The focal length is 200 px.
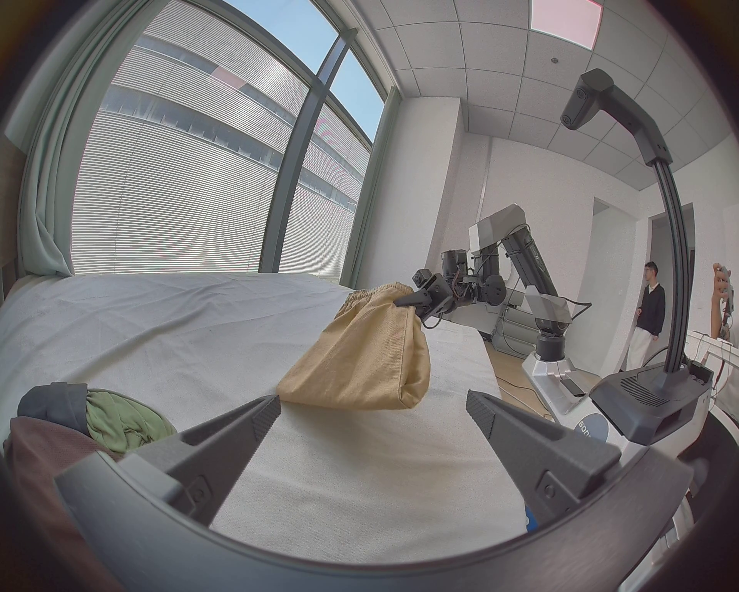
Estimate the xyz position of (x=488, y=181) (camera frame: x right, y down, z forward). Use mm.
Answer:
(1665, -1602, 2286)

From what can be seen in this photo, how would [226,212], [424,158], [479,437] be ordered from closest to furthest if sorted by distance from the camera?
[479,437] < [226,212] < [424,158]

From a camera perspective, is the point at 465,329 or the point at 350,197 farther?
the point at 350,197

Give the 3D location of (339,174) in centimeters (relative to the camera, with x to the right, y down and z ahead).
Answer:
(-30.4, -124.9, 183.3)

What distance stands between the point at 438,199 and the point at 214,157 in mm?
2018

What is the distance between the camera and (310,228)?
1711 mm

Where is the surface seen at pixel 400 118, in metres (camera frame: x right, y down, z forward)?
(0.390, -2.228, 1.968)

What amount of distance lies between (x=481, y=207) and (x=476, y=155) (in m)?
0.831

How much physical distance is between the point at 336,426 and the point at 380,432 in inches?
2.92

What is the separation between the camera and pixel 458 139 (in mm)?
2036

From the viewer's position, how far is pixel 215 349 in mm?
369

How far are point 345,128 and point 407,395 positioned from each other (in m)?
2.400

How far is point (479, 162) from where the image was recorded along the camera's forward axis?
7.533ft

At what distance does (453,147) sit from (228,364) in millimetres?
2744

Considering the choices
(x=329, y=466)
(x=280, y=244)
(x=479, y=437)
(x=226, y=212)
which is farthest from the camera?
(x=280, y=244)

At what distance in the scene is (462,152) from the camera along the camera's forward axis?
2361 mm

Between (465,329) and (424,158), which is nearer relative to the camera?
(465,329)

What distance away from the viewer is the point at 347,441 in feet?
0.863

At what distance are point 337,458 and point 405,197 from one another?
2310 mm

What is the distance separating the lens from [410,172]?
6.609ft

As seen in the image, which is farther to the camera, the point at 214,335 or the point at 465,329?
the point at 465,329

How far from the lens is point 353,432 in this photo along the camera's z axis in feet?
0.931

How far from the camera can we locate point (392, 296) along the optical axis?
1.062 ft
